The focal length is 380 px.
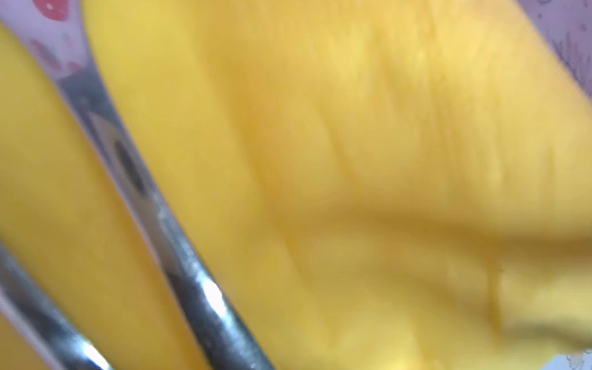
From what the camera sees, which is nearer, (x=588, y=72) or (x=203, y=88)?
(x=203, y=88)

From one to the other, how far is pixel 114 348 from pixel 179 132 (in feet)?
0.114

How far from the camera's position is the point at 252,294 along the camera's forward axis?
7.6cm

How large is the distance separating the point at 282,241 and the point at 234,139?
2.1 cm

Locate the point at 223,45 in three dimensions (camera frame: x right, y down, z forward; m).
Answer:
(-0.011, -0.021, 0.067)

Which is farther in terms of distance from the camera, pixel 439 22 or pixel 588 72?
pixel 588 72

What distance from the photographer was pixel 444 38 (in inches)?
2.97

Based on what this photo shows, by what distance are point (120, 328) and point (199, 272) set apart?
0.046 ft

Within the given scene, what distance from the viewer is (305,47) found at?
7.0 centimetres

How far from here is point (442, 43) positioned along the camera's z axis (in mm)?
76

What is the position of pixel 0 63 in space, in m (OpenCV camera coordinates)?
(-0.038, -0.015, 0.058)

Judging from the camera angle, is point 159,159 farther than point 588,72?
No

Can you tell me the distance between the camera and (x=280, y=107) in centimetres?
7.1

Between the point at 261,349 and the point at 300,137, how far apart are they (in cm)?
4.0

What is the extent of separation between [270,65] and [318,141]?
1.5cm

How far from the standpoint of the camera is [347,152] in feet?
0.247

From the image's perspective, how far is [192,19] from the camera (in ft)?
0.215

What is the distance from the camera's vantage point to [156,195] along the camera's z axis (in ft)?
0.217

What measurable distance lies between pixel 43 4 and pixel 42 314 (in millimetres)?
41

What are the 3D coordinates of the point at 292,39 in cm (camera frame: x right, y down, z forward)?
(0.0, -2.4, 6.9)

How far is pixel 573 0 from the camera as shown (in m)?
0.109
